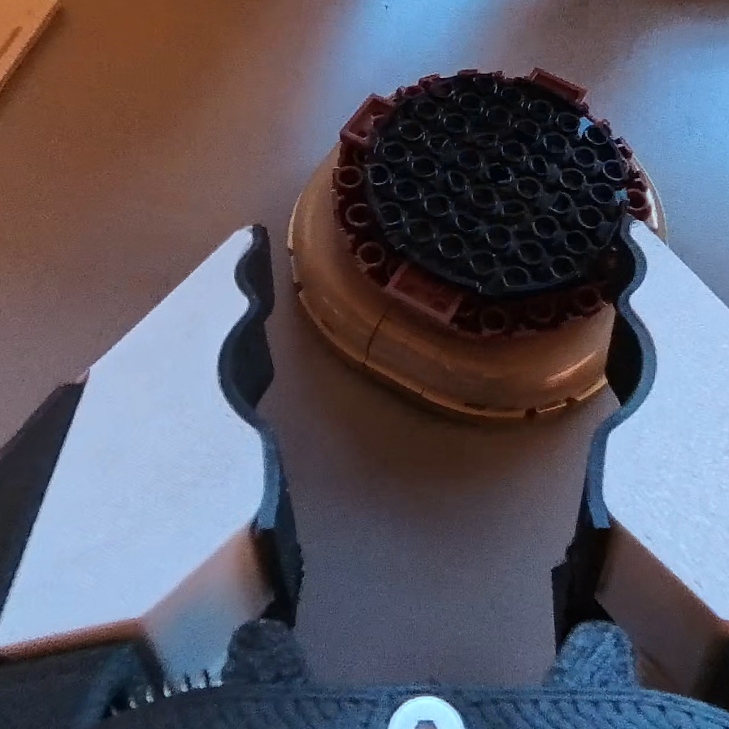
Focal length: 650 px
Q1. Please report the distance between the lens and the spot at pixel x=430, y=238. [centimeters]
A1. 14.5

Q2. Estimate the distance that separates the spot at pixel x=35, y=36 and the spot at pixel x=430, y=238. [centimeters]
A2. 15.8

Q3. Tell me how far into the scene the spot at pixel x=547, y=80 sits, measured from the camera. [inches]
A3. 6.5

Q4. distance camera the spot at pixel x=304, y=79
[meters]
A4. 0.208

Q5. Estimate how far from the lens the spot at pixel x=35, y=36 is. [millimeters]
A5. 213

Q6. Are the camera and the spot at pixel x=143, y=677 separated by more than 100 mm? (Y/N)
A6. N

